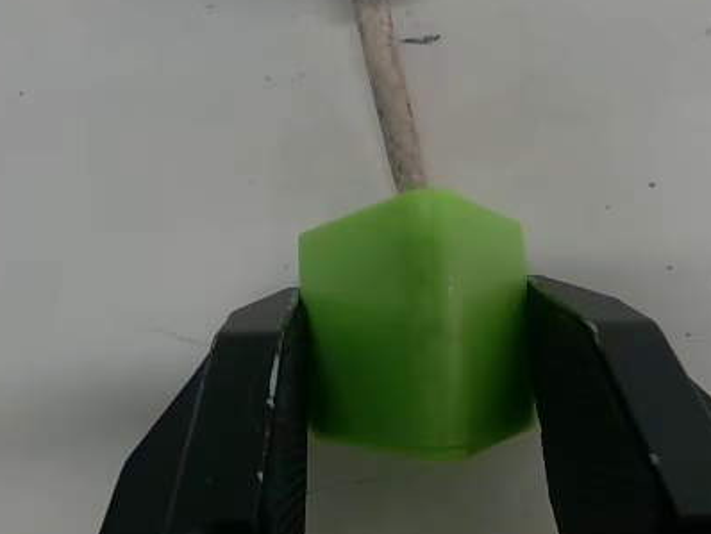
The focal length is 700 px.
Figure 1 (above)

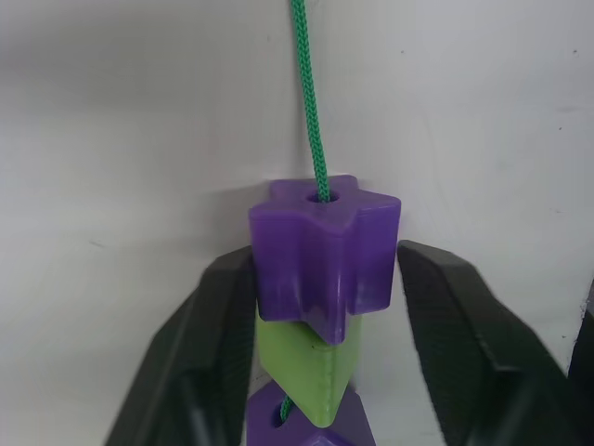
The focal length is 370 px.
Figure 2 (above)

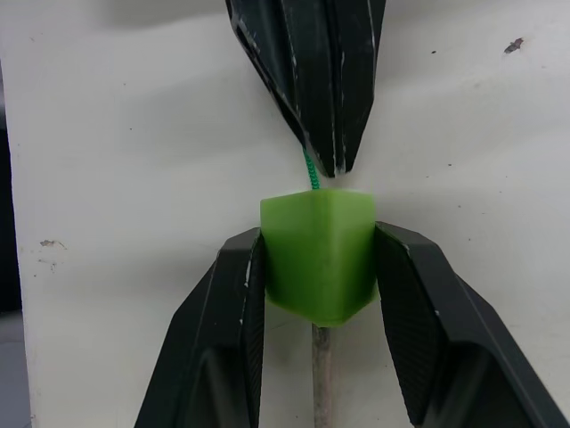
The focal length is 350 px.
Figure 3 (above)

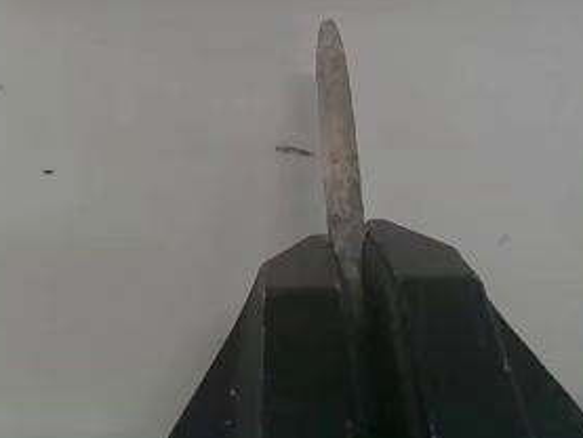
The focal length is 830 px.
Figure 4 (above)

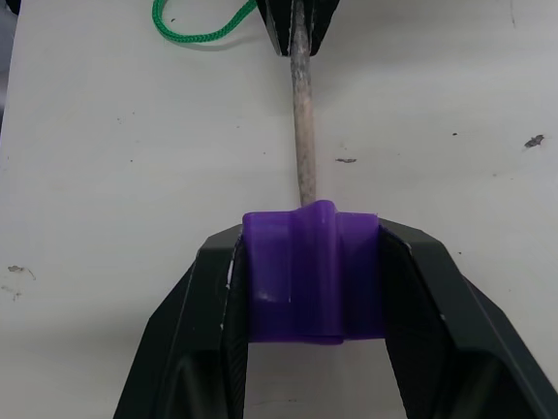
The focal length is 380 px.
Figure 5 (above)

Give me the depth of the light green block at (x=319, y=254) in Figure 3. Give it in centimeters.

7.9

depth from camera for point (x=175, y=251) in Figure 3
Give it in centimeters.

10.2

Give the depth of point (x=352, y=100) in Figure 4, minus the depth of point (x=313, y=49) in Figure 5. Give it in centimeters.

3.0

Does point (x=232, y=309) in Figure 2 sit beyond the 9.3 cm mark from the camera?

no

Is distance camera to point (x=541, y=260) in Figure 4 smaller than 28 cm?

yes

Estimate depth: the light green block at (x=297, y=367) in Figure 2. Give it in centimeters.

10.1

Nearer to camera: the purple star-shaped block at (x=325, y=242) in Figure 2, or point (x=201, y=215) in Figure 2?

purple star-shaped block at (x=325, y=242) in Figure 2

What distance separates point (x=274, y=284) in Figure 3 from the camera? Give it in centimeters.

9.1

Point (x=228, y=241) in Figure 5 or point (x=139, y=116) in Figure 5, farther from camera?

point (x=139, y=116) in Figure 5

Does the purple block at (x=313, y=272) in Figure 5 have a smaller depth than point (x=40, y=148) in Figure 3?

yes

